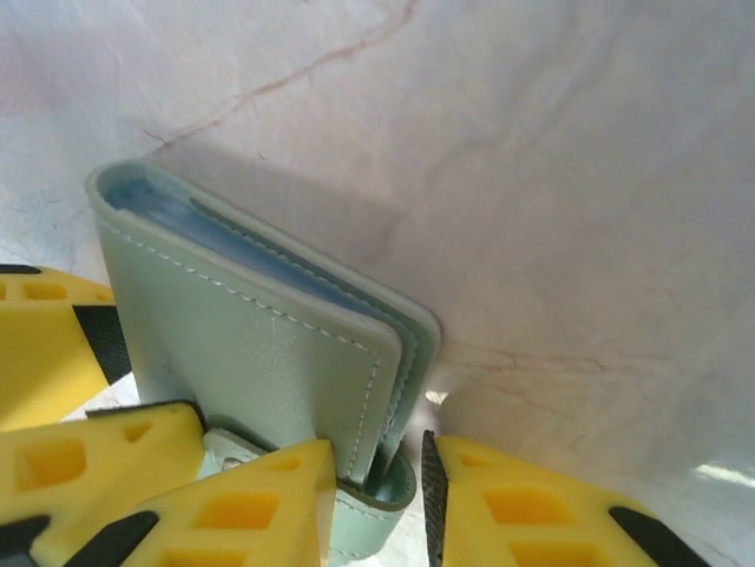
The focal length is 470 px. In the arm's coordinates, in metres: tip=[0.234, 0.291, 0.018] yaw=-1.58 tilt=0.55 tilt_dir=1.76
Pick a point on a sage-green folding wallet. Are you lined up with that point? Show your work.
Sage-green folding wallet: at (291, 349)
Spot straight below the gripper: (379, 460)
Error right in the picture: about -0.014 m
Error up in the picture: about 0.027 m
Picture right, in the arm's axes = (cos(yaw), sin(yaw)) = (cos(-1.58), sin(-1.58)) = (-0.009, -1.000)
Picture up, in the arm's axes = (-sin(yaw), cos(yaw)) = (1.000, -0.009)
Move = error right * picture right + error up * picture up = -0.014 * (-0.009, -1.000) + 0.027 * (1.000, -0.009) = (0.027, 0.014) m
New position = tip + move = (0.234, 0.291) + (0.027, 0.014) = (0.261, 0.305) m
Length of the move = sqrt(0.027^2 + 0.014^2) = 0.030 m
Lined up (within 0.02 m)? 0.030 >= 0.02, so no
